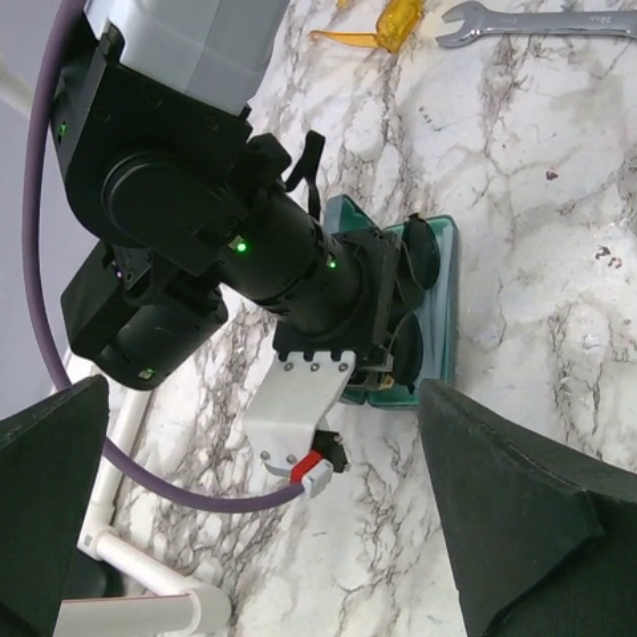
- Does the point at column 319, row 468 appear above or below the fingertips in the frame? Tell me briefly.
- The point at column 319, row 468 appears below the fingertips in the frame.
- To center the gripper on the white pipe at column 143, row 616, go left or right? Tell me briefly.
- I'd say left.
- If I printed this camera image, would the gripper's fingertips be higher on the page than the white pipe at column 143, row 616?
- Yes.
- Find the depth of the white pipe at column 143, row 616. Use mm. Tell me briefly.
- I'd say 367 mm.
